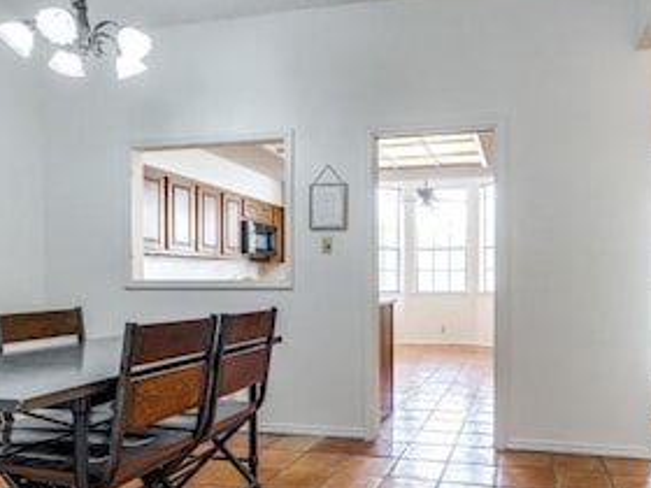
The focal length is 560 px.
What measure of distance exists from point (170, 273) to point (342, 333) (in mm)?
2793

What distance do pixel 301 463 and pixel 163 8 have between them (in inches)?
120

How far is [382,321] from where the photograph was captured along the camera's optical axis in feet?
12.8

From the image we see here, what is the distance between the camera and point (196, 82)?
4.06 metres

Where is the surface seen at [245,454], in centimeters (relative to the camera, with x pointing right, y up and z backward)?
(-43, -124, -329)

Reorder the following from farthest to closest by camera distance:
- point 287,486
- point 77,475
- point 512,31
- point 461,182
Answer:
1. point 461,182
2. point 512,31
3. point 287,486
4. point 77,475

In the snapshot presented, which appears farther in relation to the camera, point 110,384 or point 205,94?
point 205,94

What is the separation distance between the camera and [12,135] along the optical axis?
425 cm

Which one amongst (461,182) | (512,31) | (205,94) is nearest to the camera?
(512,31)

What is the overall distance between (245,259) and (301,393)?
3.58 metres

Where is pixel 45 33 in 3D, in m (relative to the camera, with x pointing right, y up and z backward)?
(-1.09, 0.83, -2.53)

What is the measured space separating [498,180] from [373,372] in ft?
4.70

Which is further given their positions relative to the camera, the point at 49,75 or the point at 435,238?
the point at 435,238

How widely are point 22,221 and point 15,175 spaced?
0.32 metres

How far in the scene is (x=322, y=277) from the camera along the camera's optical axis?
3661 millimetres

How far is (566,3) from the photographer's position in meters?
3.19

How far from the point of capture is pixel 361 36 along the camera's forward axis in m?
3.66

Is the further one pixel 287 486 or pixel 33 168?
pixel 33 168

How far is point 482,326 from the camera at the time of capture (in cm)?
776

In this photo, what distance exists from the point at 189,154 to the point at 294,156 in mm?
2330

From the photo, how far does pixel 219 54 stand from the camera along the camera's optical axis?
4.00 metres

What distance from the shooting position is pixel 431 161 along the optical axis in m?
7.24

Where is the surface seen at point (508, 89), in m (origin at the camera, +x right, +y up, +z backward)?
(1.12, 0.91, -3.29)
